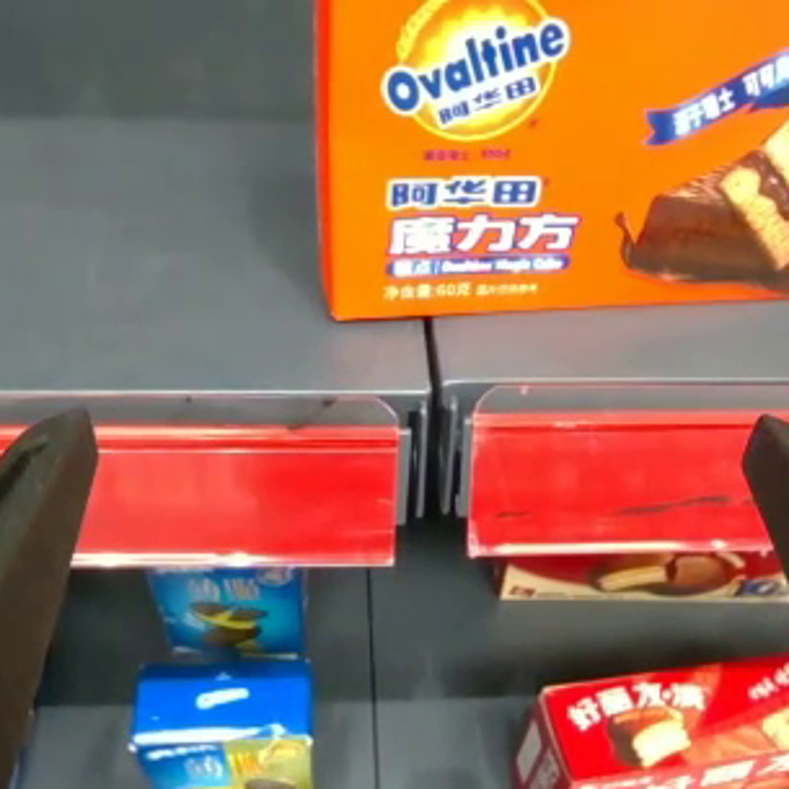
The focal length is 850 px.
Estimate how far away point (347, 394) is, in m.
0.22
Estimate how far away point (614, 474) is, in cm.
22.6
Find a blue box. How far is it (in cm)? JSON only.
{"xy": [223, 715], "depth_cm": 45.2}
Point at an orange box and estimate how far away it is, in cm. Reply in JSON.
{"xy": [591, 153], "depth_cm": 20.5}
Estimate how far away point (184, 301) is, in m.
0.24
